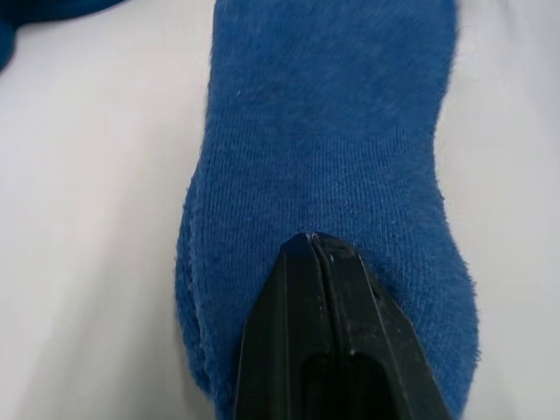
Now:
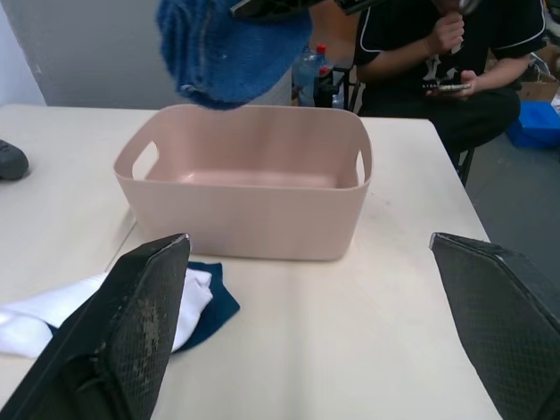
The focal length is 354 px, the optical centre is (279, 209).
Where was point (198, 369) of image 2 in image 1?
[77, 41]
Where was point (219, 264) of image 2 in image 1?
out of view
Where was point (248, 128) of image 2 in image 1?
out of view
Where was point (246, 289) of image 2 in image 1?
out of view
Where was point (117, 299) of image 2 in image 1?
on the gripper
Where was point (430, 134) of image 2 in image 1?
out of view
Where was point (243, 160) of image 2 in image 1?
out of view
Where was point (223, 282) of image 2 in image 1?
out of view
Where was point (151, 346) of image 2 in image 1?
on the gripper
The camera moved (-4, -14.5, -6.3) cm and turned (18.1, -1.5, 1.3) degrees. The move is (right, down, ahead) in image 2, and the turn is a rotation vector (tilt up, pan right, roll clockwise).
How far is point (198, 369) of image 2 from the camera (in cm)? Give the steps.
In image 1: (77, 41)
Lens distortion: small
Without the rotation = (77, 41) rotated by (-18.1, 1.5, -1.3) degrees = (104, 169)
Disparity in y = 169 - 369 = -200 px
Pixels from centre = 169 - 209 = -40 px
Depth = (focal length * move down - pixels from centre * move ahead) / disparity = (354 * (-14.5) - (-40) * (-6.3)) / (-200) = (-5133 - 252) / (-200) = -5385 / (-200) = 26.9 cm
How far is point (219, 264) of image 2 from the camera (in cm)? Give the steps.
In image 1: out of view, so can't triangulate
Estimated depth ~ 33.7 cm
